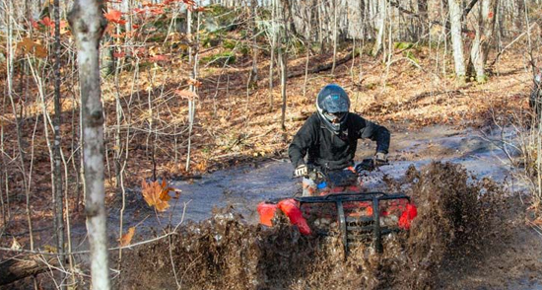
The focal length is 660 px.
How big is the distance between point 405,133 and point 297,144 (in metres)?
10.5

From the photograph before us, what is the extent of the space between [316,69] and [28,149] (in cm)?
1459

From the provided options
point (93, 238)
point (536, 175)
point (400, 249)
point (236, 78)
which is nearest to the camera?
point (93, 238)

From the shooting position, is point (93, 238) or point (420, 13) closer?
point (93, 238)

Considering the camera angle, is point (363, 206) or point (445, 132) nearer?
point (363, 206)

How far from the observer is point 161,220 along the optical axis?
11.5 metres

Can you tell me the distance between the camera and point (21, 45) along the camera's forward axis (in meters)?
4.94

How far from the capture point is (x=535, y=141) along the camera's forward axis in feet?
34.8

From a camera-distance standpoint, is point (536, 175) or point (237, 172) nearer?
point (536, 175)

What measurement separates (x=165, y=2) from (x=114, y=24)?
1272 mm

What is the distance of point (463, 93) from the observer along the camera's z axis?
2257cm

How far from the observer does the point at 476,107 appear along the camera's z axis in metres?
20.1

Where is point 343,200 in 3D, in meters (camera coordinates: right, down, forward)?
(0.79, 0.61, 7.13)

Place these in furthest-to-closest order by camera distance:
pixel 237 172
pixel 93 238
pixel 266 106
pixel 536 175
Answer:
1. pixel 266 106
2. pixel 237 172
3. pixel 536 175
4. pixel 93 238

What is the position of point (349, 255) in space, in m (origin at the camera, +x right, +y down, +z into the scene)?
(0.86, 1.22, 7.12)

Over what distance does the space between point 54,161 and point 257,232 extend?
243 centimetres

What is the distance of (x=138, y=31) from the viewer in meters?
11.2

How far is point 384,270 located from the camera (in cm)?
709

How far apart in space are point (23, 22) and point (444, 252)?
6379mm

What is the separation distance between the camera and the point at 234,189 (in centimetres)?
1408

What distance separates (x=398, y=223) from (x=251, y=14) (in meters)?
16.4

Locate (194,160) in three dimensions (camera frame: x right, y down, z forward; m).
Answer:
(-1.86, 0.38, 16.47)

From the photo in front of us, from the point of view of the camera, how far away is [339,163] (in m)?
8.81
